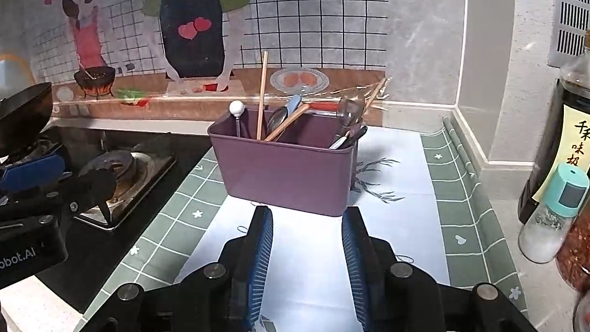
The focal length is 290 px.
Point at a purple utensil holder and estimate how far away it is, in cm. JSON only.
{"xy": [293, 172], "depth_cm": 34.9}
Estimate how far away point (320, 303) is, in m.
0.26
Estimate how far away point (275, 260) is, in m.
0.31
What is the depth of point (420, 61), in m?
0.50
